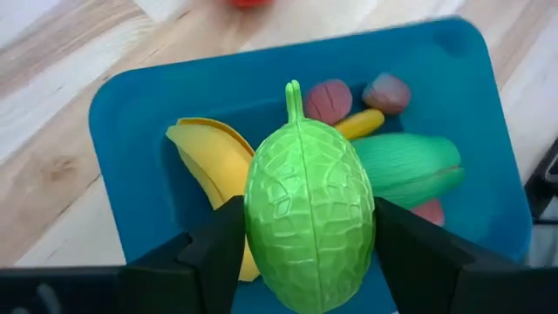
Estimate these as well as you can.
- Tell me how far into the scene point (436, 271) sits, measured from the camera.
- About 65 millimeters.
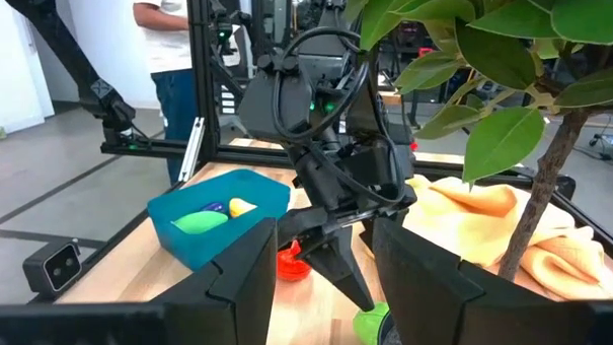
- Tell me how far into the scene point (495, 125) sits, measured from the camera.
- About 113 millimeters.
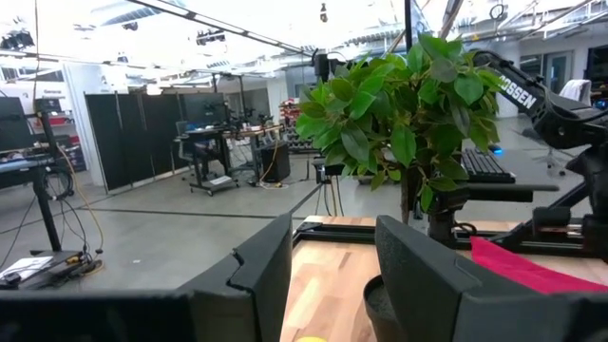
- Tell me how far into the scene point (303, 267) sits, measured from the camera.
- About 797 millimeters.
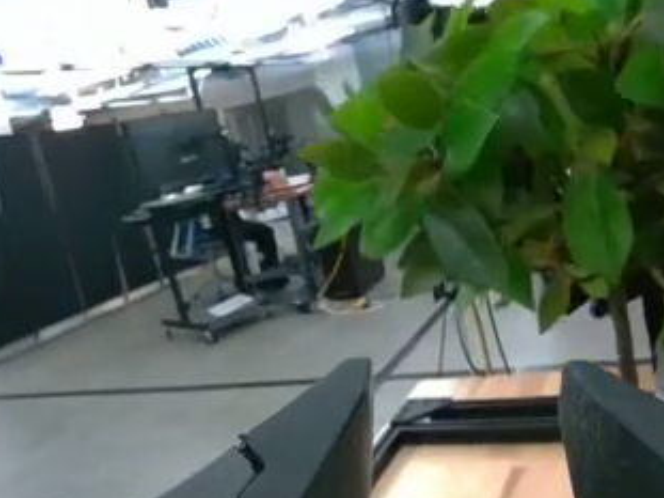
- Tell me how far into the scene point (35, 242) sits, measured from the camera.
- About 5286 millimeters.
